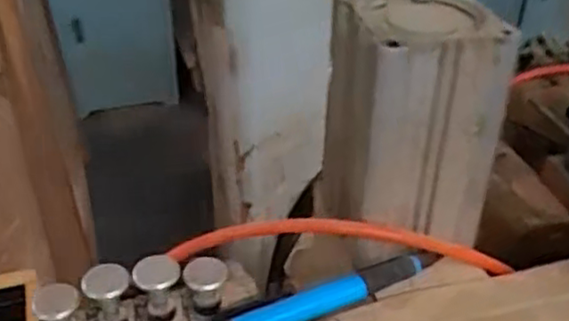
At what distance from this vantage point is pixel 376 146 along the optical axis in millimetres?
305

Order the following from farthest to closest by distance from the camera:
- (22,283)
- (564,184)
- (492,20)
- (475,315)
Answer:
(22,283) → (564,184) → (475,315) → (492,20)

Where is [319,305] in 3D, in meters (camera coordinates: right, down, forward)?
(0.016, 0.066, 0.306)

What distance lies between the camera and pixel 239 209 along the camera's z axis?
3.306 feet

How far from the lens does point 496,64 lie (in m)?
0.280

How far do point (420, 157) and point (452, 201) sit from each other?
31 mm

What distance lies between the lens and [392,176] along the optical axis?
31.7cm

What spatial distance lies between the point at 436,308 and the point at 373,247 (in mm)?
41

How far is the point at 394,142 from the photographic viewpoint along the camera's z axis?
11.93 inches

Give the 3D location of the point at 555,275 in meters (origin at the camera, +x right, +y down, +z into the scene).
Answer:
(0.133, 0.057, 0.328)

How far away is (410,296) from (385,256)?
0.076 feet

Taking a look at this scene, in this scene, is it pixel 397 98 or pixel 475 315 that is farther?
pixel 475 315

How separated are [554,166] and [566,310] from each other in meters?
0.447

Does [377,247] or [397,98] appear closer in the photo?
[397,98]

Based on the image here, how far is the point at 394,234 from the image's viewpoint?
315 millimetres

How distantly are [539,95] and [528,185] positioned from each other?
0.756 feet

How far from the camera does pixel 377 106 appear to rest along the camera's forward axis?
28.5 centimetres

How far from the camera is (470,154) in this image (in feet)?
1.011

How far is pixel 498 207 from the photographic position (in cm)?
70.4

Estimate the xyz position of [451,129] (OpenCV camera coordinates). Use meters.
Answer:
(0.074, -0.014, 0.298)

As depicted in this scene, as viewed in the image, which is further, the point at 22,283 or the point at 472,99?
the point at 22,283

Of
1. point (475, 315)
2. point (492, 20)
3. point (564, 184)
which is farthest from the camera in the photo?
point (564, 184)

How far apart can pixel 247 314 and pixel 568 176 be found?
1.757ft
